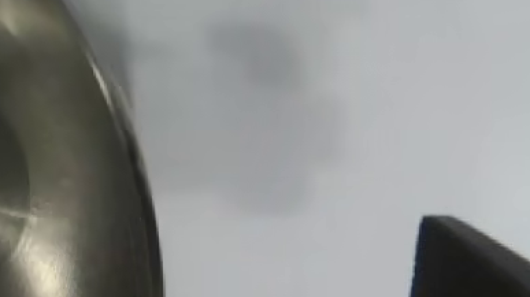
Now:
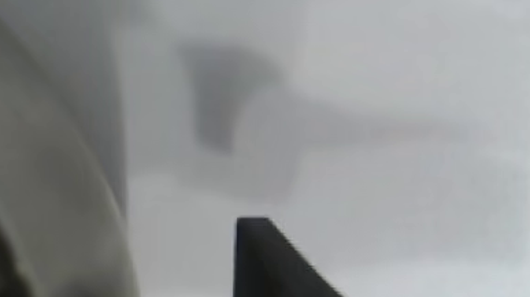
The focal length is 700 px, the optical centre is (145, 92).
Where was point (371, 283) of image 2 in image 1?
[307, 219]
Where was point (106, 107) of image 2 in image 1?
[121, 86]
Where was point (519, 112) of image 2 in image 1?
[410, 98]
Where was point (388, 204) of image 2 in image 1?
[320, 161]
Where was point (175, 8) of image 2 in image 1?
[177, 16]
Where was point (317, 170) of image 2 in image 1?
[271, 135]
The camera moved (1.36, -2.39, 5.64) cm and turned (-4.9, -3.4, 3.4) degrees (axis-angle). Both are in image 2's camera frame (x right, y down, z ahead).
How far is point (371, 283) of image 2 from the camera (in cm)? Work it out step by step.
Match in image 1: (307, 219)
Lens distortion: small
Corrected for the turn = (307, 219) rotated by (4.9, 3.4, -3.4) degrees = (355, 148)
Shift in y = 148 - 283 = -135 px
Pixels from centre = 148 - 92 = 56 px
Depth = (focal length * move down - pixels from centre * move ahead) / shift = (700 * (-2.39) - 56 * 5.64) / (-135) = (-1673 - 315.84) / (-135) = -1988.84 / (-135) = 14.7 cm
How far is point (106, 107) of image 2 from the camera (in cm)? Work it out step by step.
Match in image 1: (121, 86)
Lens distortion: small
Corrected for the turn = (121, 86) rotated by (4.9, 3.4, -3.4) degrees = (160, 26)
Shift in y = 26 - 107 = -81 px
Pixels from centre = 26 - 92 = -66 px
Depth = (focal length * move down - pixels from centre * move ahead) / shift = (700 * (-2.39) - (-66) * 5.64) / (-81) = (-1673 - (-372.24)) / (-81) = -1300.76 / (-81) = 16.1 cm
